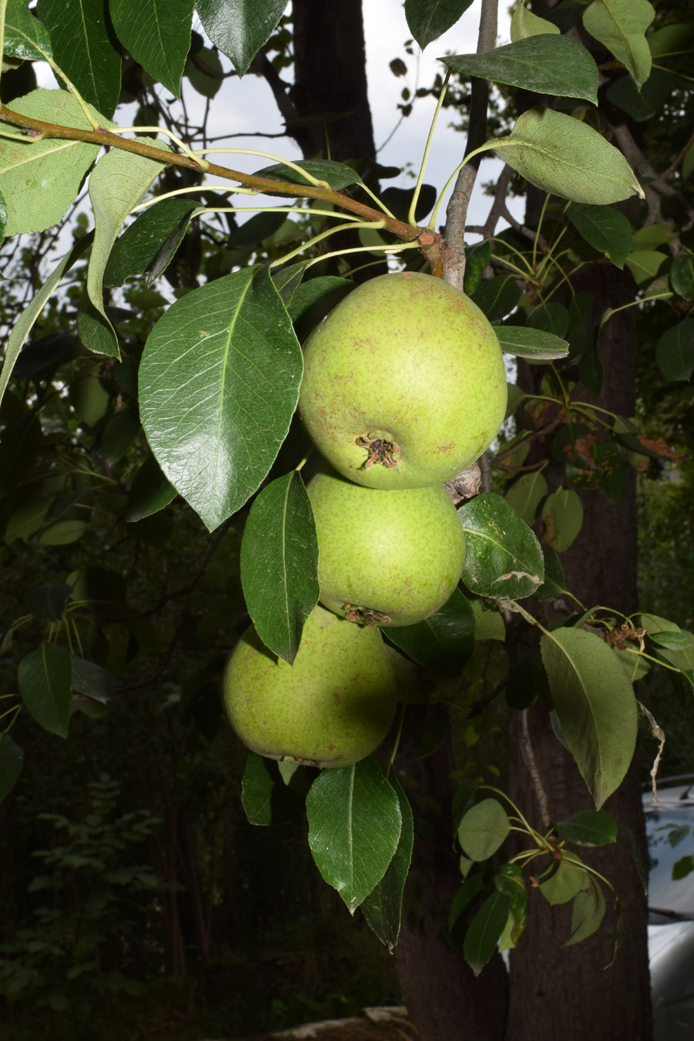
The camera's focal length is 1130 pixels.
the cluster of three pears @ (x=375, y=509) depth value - 40.7 centimeters
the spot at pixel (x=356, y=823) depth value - 44.1 centimeters
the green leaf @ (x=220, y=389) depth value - 34.3 centimeters
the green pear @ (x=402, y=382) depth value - 36.2 centimeters
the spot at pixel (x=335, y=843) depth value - 43.5 centimeters
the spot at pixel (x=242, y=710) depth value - 45.4 centimeters
